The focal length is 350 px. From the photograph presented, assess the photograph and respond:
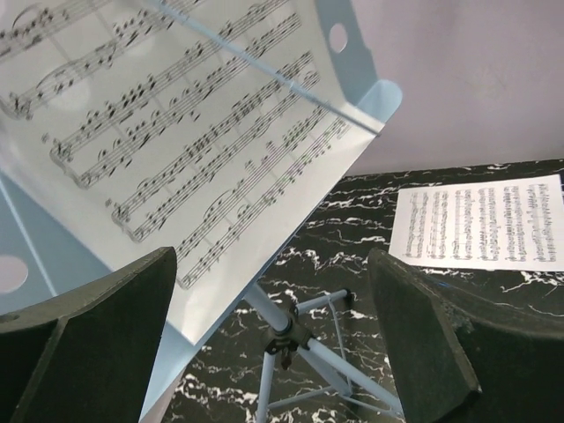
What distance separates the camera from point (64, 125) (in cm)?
16.4

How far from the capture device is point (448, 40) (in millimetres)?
603

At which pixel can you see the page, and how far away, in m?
[177, 132], 0.199 m

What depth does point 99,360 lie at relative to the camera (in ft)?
0.280

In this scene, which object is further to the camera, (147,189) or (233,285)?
(233,285)

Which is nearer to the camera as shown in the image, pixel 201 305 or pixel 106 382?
pixel 106 382

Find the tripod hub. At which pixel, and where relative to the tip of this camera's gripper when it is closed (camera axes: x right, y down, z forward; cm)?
[285, 338], offset (1.2, 11.7, 22.5)

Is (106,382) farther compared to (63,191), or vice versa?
(63,191)

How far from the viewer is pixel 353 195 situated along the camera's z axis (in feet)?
2.839

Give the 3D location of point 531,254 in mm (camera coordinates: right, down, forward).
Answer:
(441, 69, 587)

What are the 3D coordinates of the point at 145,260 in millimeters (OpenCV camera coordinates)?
(-46, 16, 122)

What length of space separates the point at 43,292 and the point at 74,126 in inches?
3.48

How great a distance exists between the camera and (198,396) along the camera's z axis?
686mm

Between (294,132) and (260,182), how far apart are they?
4.7 cm

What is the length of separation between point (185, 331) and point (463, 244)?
0.609 metres

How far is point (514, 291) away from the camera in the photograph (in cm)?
56.2

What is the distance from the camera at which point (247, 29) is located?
21.0 centimetres

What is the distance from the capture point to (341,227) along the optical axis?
81.4 cm
